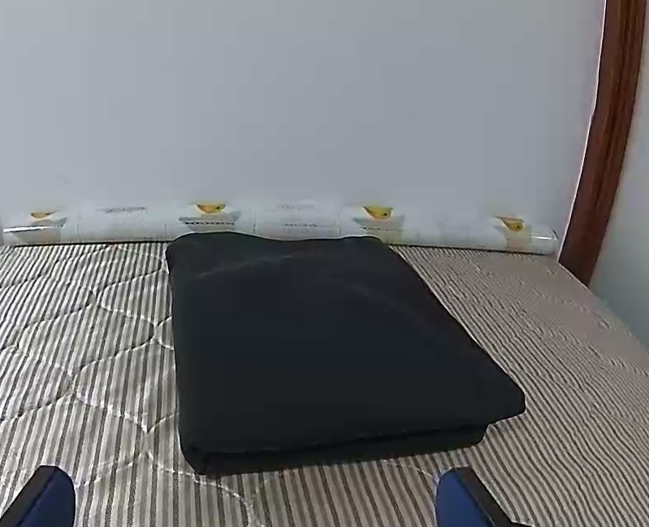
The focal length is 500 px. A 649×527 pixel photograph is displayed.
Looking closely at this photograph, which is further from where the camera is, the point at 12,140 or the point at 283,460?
the point at 12,140

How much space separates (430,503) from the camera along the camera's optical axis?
11.62 inches

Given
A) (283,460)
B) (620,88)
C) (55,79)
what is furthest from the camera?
(620,88)

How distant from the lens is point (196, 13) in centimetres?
52.5

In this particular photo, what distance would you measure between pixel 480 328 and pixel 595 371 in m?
0.143

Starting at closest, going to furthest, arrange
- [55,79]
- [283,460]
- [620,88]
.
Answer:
[283,460] < [55,79] < [620,88]

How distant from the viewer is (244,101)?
1.901 feet

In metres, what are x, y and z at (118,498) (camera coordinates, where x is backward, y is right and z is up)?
(-0.260, -0.123, -0.142)

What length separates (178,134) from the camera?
0.575 m

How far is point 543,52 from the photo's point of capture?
2.061 feet

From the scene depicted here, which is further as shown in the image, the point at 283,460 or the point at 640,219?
the point at 640,219

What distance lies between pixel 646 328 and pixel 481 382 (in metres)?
0.489

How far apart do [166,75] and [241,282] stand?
0.279 m

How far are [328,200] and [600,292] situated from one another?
0.497 metres

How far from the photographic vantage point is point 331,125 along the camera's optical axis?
61.7cm

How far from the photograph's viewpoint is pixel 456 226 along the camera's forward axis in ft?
2.246

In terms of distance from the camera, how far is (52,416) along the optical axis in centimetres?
31.1

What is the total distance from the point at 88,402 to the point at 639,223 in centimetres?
78.1

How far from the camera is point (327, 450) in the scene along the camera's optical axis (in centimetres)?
32.8

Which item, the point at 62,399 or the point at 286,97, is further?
the point at 286,97

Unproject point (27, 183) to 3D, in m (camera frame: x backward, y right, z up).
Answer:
(-0.543, -0.366, 0.111)

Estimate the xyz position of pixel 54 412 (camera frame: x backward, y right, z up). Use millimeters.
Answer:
(-315, -196, -107)

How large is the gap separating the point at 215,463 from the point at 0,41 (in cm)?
53.5
